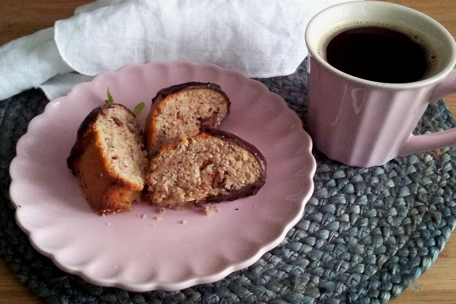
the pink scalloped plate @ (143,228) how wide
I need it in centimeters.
20.0

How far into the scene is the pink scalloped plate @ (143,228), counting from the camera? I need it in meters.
0.431

